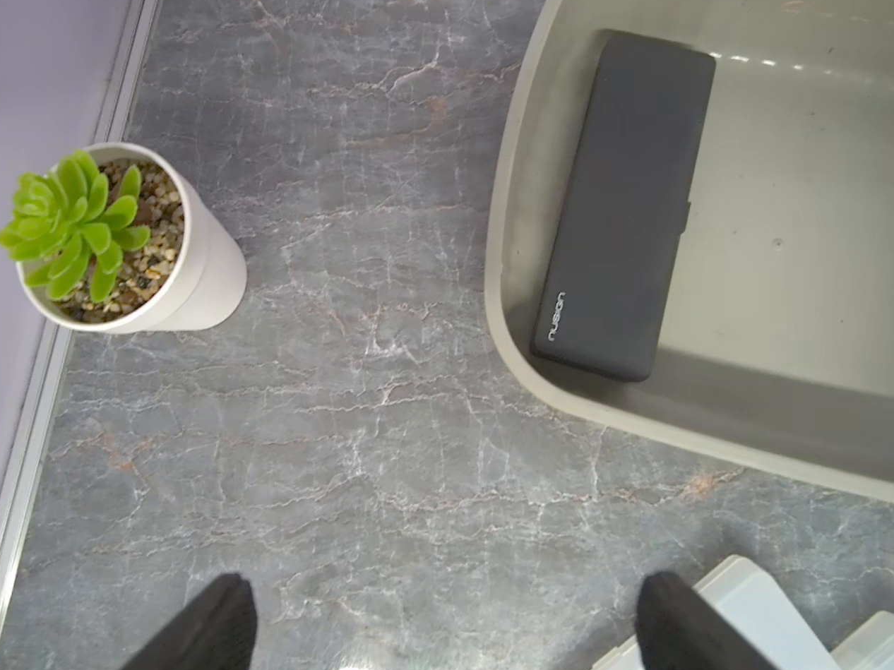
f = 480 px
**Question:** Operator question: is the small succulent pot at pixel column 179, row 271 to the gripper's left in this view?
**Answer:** yes

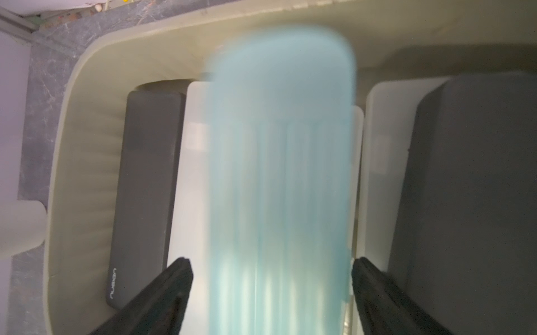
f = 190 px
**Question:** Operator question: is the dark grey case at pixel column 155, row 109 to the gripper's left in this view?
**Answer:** yes

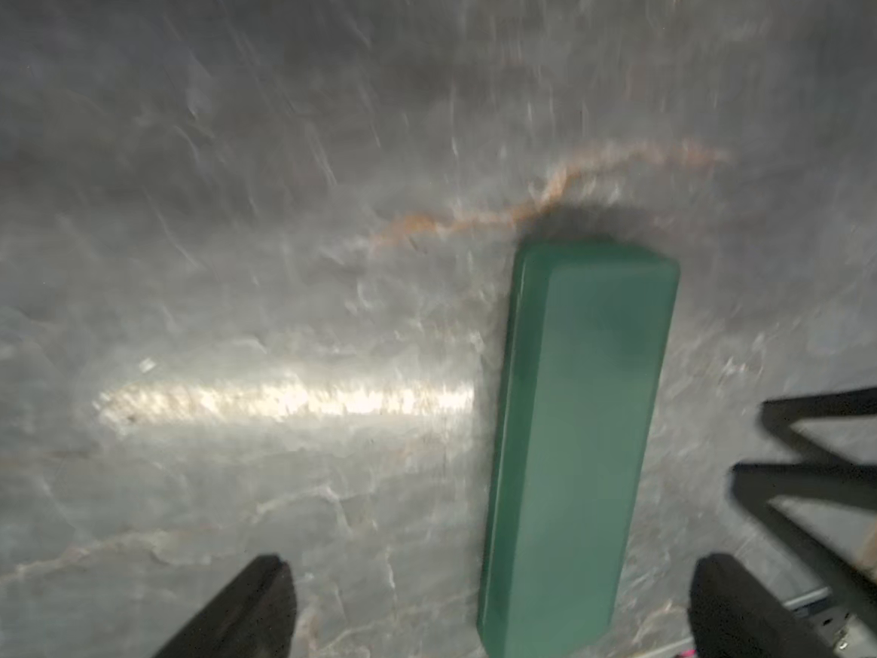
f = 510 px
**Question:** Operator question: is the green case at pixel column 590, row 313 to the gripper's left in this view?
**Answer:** no

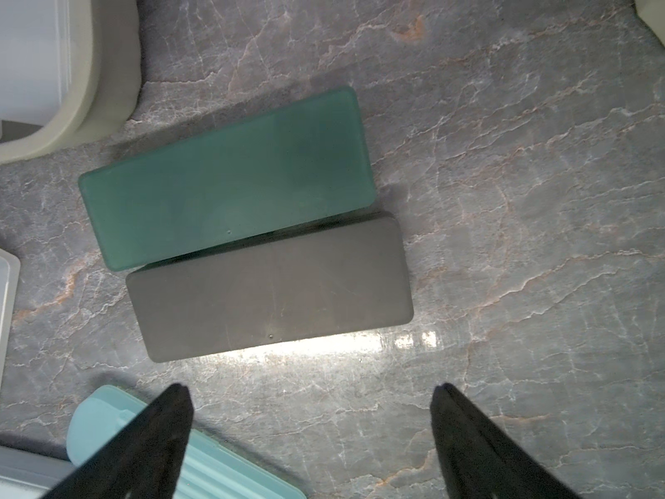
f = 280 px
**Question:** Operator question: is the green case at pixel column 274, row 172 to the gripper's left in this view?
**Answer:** yes

